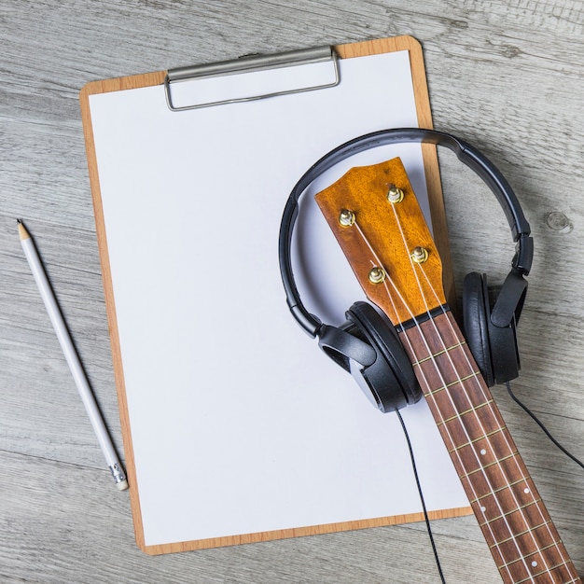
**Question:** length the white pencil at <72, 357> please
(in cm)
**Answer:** 19.5 centimeters

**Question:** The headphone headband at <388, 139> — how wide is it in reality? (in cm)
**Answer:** 13.8 centimeters

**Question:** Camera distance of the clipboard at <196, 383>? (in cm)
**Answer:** 63.8 centimeters

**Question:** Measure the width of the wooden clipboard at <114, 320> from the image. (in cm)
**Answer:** 23.3 centimeters

